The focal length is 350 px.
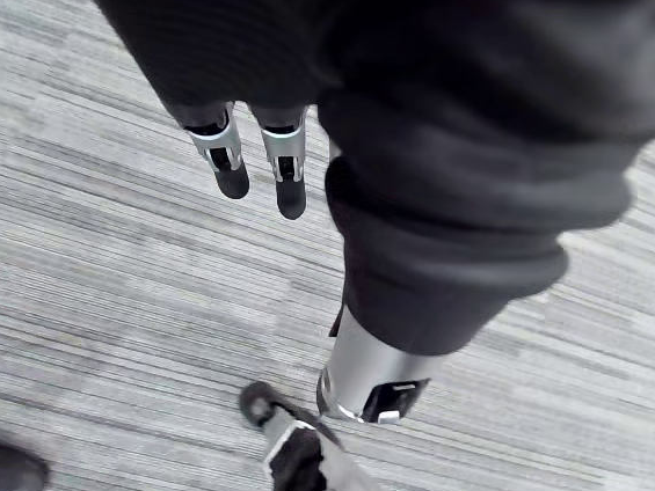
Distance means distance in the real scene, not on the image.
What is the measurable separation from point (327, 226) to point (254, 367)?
248 millimetres

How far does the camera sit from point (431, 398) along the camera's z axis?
1.973 feet

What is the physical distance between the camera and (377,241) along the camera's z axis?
2.58 inches

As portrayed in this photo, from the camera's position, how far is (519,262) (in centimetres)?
6.5

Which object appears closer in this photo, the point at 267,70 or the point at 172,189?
the point at 267,70

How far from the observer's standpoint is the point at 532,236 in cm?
6.3

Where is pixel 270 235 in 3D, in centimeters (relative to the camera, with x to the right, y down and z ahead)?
(-9.2, -1.4, 55.3)

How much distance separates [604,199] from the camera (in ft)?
0.203

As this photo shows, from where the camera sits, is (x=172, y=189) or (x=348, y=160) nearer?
(x=348, y=160)

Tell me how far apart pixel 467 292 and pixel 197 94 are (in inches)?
3.20

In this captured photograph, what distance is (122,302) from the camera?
511 millimetres

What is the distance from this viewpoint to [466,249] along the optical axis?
6.2 centimetres

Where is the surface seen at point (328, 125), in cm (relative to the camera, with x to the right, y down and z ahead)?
(0.0, -2.3, 6.8)

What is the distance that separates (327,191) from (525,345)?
0.713m

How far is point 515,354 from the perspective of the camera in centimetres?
64.5

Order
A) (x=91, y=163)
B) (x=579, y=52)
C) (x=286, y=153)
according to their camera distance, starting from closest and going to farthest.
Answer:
(x=579, y=52)
(x=286, y=153)
(x=91, y=163)

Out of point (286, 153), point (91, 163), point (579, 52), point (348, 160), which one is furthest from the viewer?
point (91, 163)

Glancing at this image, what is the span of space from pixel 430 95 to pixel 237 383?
1.798 feet

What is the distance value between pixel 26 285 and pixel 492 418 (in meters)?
0.776

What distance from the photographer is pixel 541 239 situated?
0.212 feet

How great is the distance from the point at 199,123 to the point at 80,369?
1.739ft

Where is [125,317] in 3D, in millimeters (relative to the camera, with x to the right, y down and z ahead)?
(-296, 107, 511)

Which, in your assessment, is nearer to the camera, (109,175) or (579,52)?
(579,52)
